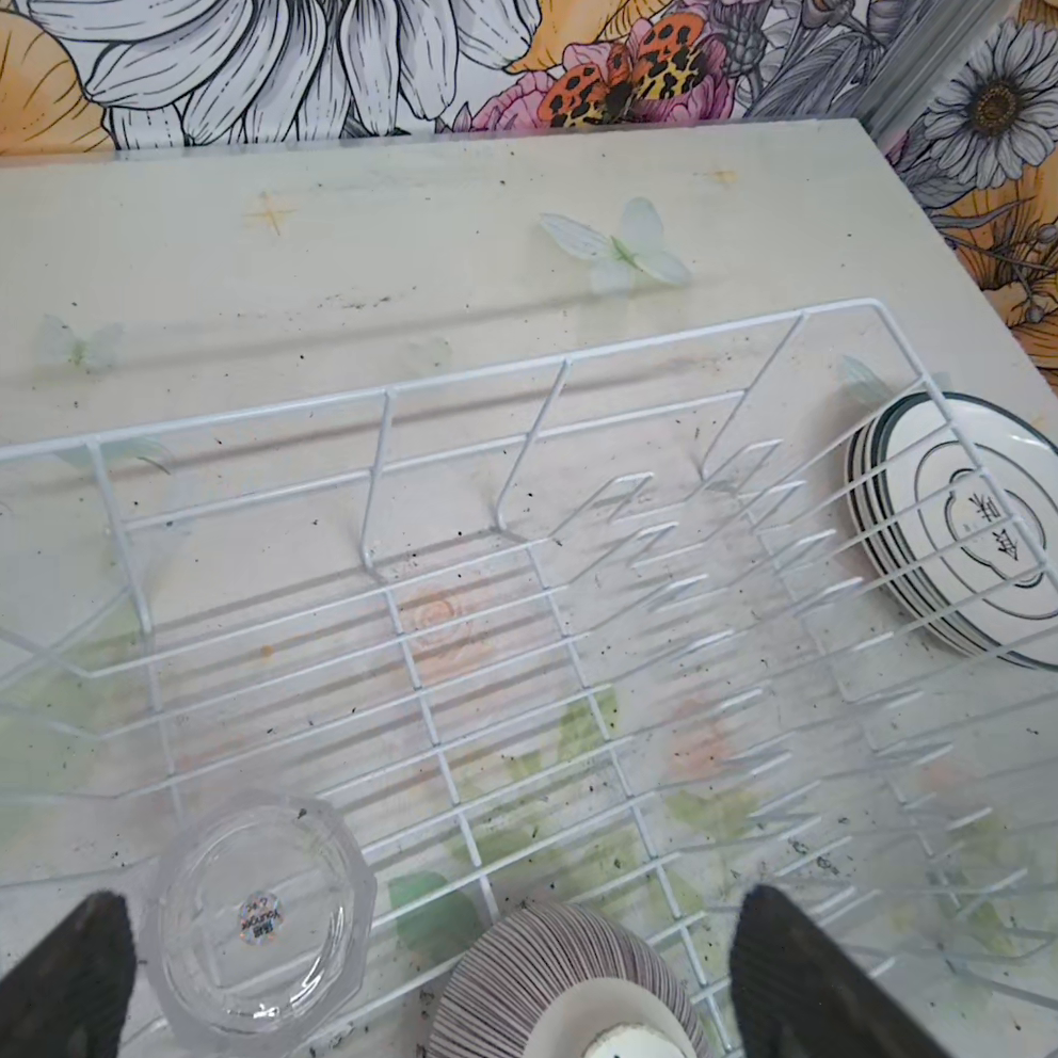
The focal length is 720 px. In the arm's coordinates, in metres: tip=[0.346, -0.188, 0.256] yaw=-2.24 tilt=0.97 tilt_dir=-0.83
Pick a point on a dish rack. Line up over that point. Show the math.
Dish rack: pixel (509, 606)
Going straight down, the gripper lands at: (326, 938)
Error right in the image ≈ 0.091 m
Error up in the image ≈ 0.137 m
Image right, in the arm's axes = (cos(yaw), sin(yaw)) = (cos(-2.24), sin(-2.24)) = (-0.620, -0.784)
Image up, in the arm's axes = (-sin(yaw), cos(yaw)) = (0.784, -0.620)
Move = error right * image right + error up * image up = 0.091 * (-0.620, -0.784) + 0.137 * (0.784, -0.620) = (0.051, -0.156) m
Target = tip + move = (0.346, -0.188) + (0.051, -0.156) = (0.397, -0.344) m
Distance to move = sqrt(0.051^2 + (-0.156)^2) = 0.164 m
Lined up to begin with (within 0.02 m)? 0.164 >= 0.02, so no
